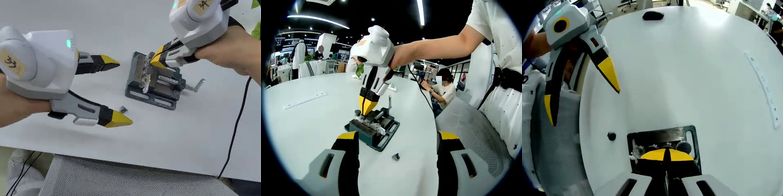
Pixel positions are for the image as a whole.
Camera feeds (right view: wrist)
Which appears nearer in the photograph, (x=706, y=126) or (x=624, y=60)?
(x=706, y=126)

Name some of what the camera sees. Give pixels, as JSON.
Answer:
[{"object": "white strip", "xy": [765, 88]}]

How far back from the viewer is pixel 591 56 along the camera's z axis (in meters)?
0.12

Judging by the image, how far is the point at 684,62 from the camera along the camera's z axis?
0.794 ft

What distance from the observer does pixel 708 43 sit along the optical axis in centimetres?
25.9

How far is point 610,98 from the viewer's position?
23.8 centimetres

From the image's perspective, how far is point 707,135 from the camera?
0.17 meters

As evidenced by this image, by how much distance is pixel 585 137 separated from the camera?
214mm

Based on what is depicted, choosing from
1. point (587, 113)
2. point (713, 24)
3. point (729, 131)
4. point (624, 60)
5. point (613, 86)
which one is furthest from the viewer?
point (713, 24)

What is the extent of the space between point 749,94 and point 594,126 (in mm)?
422

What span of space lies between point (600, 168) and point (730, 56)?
48.7 cm

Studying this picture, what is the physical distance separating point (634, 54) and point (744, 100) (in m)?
0.33

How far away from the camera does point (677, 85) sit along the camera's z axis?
0.725ft

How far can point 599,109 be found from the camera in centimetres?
23.3

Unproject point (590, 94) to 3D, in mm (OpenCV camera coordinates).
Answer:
(-182, -13, 256)

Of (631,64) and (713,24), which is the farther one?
(713,24)

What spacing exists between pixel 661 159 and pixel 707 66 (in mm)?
245

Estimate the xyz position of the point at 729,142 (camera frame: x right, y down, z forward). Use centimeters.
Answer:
(16.3, 9.6, 15.6)
